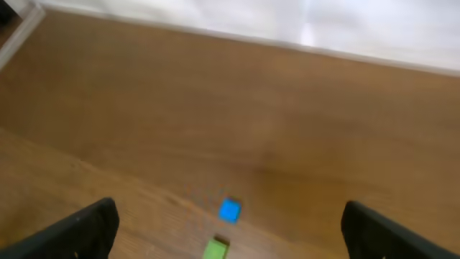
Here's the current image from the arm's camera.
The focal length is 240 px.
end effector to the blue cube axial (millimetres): 183
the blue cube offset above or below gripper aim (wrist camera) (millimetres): 195 down
